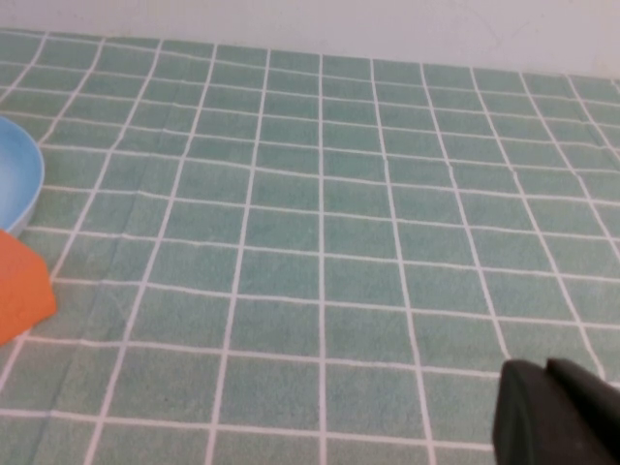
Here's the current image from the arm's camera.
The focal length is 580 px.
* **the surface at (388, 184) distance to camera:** 432 millimeters
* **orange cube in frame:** Y
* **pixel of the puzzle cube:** not in view
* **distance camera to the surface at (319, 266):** 364 millimeters
